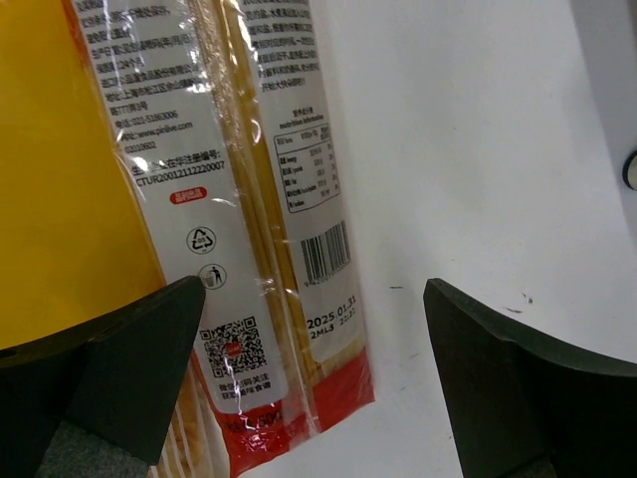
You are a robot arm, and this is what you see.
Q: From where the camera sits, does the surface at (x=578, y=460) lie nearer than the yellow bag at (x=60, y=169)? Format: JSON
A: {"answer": true}
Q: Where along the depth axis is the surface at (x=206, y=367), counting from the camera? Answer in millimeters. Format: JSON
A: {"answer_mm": 165}
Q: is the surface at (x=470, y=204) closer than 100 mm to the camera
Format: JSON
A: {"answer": false}
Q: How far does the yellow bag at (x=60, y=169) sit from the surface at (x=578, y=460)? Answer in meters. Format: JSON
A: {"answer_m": 0.164}
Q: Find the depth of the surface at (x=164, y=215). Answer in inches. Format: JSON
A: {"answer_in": 5.6}
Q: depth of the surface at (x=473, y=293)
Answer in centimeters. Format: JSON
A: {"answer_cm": 22.1}
